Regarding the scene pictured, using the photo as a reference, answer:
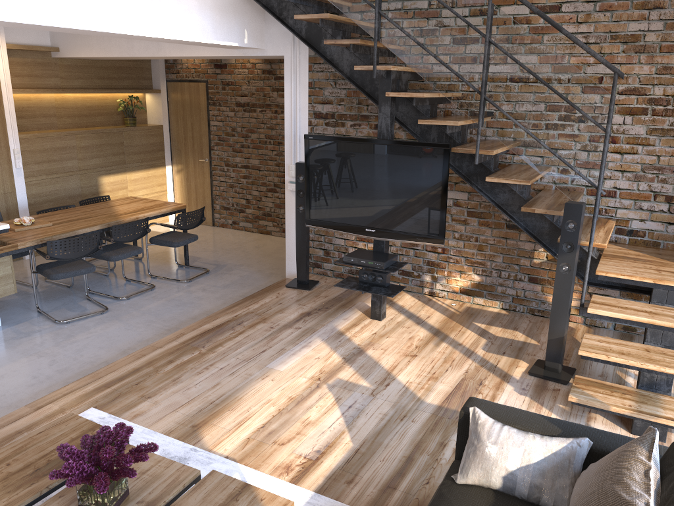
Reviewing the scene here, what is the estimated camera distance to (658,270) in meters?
3.92

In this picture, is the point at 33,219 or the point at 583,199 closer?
the point at 583,199

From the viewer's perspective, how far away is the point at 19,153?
6.79 m

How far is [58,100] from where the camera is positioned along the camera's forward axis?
7503mm

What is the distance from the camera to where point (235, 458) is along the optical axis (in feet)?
10.1

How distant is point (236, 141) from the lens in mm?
8316

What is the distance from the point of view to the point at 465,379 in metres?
3.96

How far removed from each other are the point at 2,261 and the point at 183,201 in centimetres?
420

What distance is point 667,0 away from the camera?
13.4 feet

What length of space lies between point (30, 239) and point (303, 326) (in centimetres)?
255

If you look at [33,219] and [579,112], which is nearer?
[579,112]

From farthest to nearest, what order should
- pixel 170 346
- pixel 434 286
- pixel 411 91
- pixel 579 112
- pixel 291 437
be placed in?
1. pixel 434 286
2. pixel 411 91
3. pixel 170 346
4. pixel 579 112
5. pixel 291 437

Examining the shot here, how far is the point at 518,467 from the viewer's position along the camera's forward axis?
2.22 meters

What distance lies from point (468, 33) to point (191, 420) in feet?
9.90

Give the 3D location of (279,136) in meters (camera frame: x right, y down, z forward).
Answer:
(-0.78, -1.71, 7.95)

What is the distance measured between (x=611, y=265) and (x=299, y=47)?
11.2 ft

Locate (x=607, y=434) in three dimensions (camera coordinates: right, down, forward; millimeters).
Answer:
(1074, 685, 2319)

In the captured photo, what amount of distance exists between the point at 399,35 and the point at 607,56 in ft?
5.24

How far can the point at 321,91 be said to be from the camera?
5.54 m

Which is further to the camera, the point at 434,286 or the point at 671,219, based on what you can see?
the point at 434,286

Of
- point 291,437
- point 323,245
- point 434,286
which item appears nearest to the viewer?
point 291,437

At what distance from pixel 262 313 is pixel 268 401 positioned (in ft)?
4.80

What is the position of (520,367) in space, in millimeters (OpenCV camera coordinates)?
(1304, 750, 4137)
